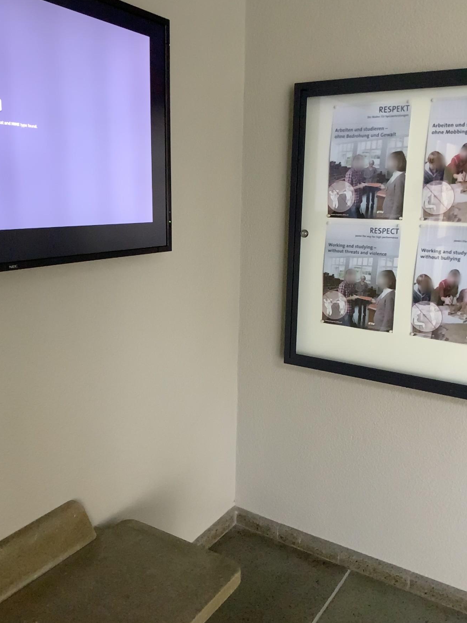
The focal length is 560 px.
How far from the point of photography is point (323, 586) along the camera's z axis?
2286 mm

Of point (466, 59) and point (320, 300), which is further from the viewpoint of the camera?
point (320, 300)

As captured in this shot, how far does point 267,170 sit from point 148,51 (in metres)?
0.77

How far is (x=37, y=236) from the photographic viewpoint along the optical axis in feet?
4.90

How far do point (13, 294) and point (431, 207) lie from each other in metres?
1.44

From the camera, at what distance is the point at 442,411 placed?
2130 mm

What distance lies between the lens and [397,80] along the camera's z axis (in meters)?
1.99

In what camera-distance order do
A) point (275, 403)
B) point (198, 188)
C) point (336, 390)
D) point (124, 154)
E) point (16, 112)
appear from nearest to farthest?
point (16, 112) < point (124, 154) < point (198, 188) < point (336, 390) < point (275, 403)

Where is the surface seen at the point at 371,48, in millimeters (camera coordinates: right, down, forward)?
(498, -953, 2037)

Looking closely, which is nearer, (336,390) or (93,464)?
(93,464)

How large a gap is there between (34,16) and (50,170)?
37 cm

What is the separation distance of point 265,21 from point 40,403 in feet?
5.54

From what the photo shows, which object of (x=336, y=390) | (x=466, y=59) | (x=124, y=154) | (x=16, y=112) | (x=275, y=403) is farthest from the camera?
(x=275, y=403)

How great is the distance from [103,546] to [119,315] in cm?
75

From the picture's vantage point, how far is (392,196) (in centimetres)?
209

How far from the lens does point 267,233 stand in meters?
2.41

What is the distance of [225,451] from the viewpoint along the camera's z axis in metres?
2.63

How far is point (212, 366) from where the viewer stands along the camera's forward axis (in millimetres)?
2463

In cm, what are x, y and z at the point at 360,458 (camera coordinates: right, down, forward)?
(53, 62, 236)

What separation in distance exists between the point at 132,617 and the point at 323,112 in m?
1.82

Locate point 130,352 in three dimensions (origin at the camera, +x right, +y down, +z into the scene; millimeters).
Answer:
(-366, 147, 1994)

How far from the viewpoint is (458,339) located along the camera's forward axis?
2037 mm

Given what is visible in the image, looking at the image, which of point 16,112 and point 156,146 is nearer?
point 16,112
